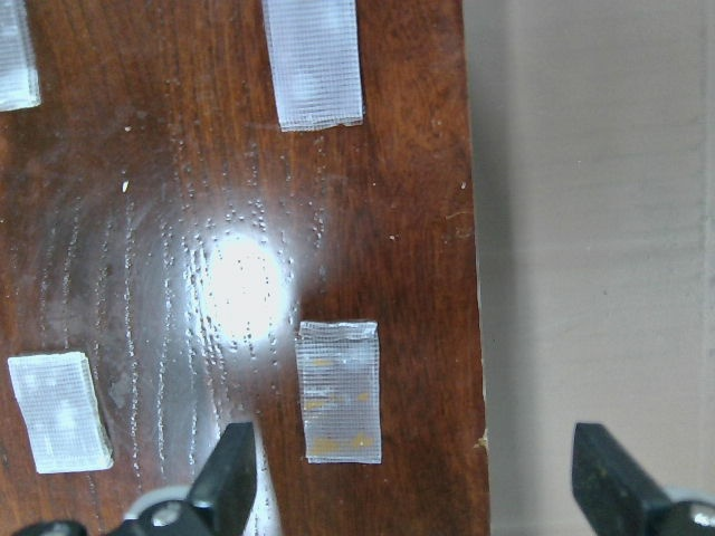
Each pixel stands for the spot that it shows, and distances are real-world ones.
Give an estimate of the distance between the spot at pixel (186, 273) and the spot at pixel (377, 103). They're about 95 mm apart.
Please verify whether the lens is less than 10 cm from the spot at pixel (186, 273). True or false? false
